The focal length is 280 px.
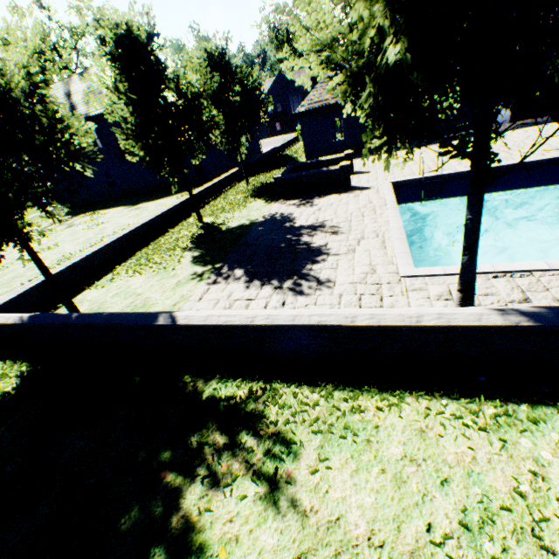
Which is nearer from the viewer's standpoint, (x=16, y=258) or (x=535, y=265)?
(x=535, y=265)

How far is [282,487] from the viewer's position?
304 cm

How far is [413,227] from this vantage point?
12.9m

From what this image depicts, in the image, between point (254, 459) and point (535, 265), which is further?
point (535, 265)

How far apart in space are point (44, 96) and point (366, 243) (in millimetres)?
7826

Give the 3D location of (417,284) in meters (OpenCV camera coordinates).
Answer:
(2.75, 0.10, 5.59)

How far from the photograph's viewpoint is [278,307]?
595 centimetres

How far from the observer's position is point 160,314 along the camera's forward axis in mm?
5059

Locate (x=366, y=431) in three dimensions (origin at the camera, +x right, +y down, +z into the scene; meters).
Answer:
(1.04, 1.82, 3.36)

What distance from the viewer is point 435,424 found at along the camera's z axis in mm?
3250

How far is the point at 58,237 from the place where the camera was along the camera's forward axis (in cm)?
1769

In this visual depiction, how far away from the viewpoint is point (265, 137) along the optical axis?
6488 cm

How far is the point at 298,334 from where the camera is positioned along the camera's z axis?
14.0 ft

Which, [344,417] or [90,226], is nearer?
[344,417]

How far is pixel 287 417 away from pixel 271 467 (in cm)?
59

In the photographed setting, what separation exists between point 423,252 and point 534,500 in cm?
1011

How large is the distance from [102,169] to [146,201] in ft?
29.0

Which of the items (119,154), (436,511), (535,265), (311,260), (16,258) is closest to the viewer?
(436,511)

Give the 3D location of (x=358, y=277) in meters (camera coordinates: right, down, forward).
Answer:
(1.77, -0.05, 6.27)

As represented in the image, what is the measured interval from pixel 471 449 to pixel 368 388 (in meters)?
1.21

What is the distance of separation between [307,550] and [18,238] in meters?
8.01

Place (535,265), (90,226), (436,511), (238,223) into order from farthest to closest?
(90,226)
(238,223)
(535,265)
(436,511)

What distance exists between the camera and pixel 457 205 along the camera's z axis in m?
11.9
